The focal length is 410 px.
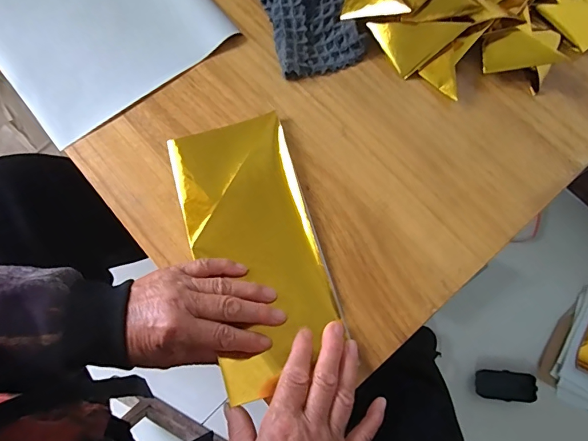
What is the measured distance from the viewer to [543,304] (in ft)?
2.544

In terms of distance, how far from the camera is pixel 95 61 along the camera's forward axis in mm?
439

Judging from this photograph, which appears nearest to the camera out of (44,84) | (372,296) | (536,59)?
(372,296)

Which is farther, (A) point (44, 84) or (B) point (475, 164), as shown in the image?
(A) point (44, 84)

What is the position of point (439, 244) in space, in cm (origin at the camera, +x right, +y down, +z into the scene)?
(13.2, 2.3, 36.0)

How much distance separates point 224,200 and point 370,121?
16.2 cm

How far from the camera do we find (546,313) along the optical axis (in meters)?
0.771

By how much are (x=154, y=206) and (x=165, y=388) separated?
1.719ft

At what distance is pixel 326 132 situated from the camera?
1.328 ft

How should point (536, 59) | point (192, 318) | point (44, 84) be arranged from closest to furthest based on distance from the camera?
point (192, 318) < point (536, 59) < point (44, 84)

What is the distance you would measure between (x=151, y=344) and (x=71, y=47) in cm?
32.7

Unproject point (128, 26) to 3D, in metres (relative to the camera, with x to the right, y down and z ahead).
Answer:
(-0.172, -0.203, 0.455)

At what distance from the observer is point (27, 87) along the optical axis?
429mm

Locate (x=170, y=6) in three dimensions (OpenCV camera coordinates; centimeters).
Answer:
(-13.1, -22.8, 45.9)

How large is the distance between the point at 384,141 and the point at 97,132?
278 millimetres

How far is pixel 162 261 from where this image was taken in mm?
375

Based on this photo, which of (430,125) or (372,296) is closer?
(372,296)

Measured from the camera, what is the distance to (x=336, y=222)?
374mm

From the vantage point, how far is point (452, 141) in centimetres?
39.6

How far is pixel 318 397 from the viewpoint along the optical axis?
0.301m

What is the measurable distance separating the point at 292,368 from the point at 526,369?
0.643 meters

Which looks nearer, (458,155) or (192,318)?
(192,318)

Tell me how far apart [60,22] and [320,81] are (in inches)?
11.08
